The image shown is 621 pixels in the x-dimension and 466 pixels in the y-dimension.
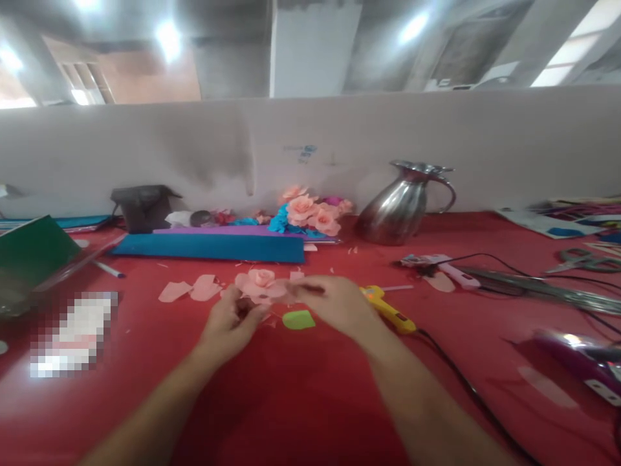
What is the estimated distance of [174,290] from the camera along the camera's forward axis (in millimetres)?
355

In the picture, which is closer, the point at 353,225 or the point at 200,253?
the point at 200,253

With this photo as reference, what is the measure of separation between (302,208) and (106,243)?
56.8cm

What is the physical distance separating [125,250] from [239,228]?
0.312 meters

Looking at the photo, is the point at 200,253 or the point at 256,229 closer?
the point at 200,253

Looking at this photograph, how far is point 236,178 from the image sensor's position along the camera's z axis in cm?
53.9

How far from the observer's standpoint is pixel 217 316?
0.753ft

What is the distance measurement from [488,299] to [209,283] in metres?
0.535

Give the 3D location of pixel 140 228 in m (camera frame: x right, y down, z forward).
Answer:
(-0.488, -0.016, 0.485)

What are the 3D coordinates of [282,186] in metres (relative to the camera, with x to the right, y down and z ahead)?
(-0.082, -0.177, 0.590)

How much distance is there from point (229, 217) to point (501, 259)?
0.699 meters

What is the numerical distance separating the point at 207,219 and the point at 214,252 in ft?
0.576

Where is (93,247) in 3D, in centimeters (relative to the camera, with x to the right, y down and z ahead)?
(-58.3, 5.4, 41.8)

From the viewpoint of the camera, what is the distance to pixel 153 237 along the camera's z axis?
0.457 meters

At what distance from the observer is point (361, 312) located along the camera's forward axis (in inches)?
9.53

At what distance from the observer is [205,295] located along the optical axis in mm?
364

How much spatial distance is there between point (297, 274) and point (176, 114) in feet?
1.933

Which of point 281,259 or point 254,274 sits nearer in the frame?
point 254,274

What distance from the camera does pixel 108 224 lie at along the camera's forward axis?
1.644 feet

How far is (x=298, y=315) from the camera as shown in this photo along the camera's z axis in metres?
0.356

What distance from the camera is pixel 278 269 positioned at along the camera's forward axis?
0.458m
